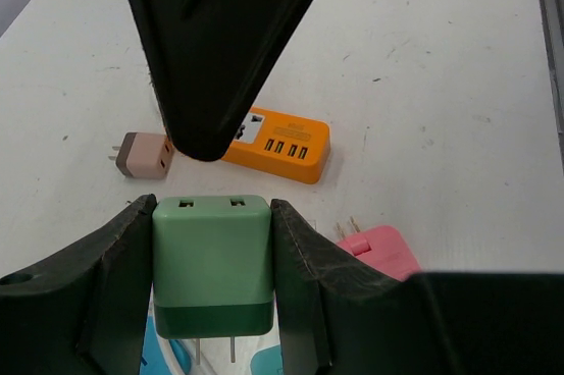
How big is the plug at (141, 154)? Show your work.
Actual size ≈ 5.4 cm
Edge pixels: (118, 153), (172, 157)
Size in the image = √((172 − 118)² + (157 − 153)²) = 54 px
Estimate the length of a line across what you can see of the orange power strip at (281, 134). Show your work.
Actual size ≈ 5.5 cm
Edge pixels: (271, 172), (287, 114)
Size in the image = √((287 − 271)² + (172 − 114)²) = 60 px
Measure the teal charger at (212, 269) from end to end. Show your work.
Actual size ≈ 4.7 cm
Edge pixels: (211, 196), (214, 336)
Size in the image = √((214 − 211)² + (336 − 196)²) = 140 px
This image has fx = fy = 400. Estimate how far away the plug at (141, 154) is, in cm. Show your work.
Distance = focal length × actual size ÷ size in the image = 400 × 5.4 ÷ 54 = 40.0 cm
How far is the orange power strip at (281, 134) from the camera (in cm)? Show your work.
Distance = focal length × actual size ÷ size in the image = 400 × 5.5 ÷ 60 = 36.7 cm
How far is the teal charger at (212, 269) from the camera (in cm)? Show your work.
Distance = focal length × actual size ÷ size in the image = 400 × 4.7 ÷ 140 = 13.4 cm
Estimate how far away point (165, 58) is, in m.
0.091
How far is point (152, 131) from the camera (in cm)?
43.6
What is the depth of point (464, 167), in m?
0.340
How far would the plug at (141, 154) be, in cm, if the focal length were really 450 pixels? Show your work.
Distance = focal length × actual size ÷ size in the image = 450 × 5.4 ÷ 54 = 45.0 cm
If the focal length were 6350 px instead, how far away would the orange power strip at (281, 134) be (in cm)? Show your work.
Distance = focal length × actual size ÷ size in the image = 6350 × 5.5 ÷ 60 = 582.1 cm
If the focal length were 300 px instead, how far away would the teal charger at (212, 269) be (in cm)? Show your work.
Distance = focal length × actual size ÷ size in the image = 300 × 4.7 ÷ 140 = 10.1 cm
